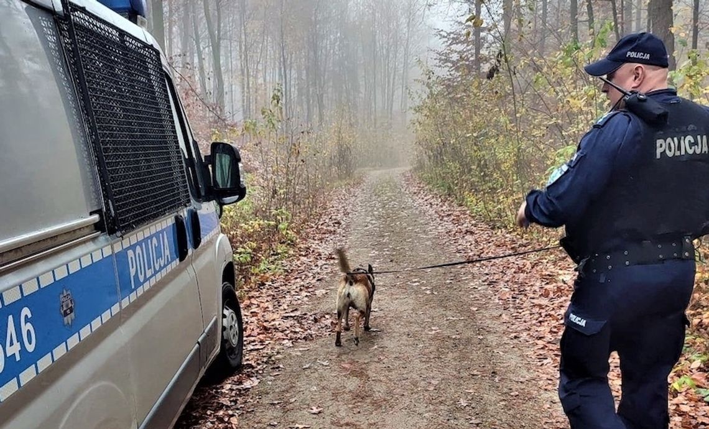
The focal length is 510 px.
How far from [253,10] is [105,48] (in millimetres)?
39605

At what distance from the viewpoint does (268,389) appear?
4340 mm

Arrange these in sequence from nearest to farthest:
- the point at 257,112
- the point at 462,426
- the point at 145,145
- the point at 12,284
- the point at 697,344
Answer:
the point at 12,284 < the point at 145,145 < the point at 462,426 < the point at 697,344 < the point at 257,112

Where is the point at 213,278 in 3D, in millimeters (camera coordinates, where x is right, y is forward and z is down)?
(-1067, 3814, 485)

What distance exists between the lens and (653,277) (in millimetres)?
2254

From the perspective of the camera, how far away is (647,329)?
2.36 m

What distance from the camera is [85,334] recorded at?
1761 mm

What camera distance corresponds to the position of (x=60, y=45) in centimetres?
192

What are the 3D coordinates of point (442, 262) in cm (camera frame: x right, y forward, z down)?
(145, 834, 79)

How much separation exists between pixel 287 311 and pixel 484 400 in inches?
121

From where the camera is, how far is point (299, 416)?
3885 mm

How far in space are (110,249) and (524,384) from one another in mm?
3436

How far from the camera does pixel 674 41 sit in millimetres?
7215

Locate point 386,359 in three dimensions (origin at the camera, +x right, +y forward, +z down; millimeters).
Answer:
(303, 4793, 1376)

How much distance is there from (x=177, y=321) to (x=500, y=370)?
9.49 feet

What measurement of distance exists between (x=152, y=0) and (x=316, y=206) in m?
8.13

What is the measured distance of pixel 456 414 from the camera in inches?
149

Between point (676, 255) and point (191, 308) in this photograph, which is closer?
point (676, 255)

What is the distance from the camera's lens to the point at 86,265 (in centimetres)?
180

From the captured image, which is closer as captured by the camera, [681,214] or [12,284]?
[12,284]

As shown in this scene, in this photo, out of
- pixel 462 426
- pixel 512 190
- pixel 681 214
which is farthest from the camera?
pixel 512 190

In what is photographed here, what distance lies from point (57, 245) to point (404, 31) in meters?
56.2

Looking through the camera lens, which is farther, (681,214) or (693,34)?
(693,34)
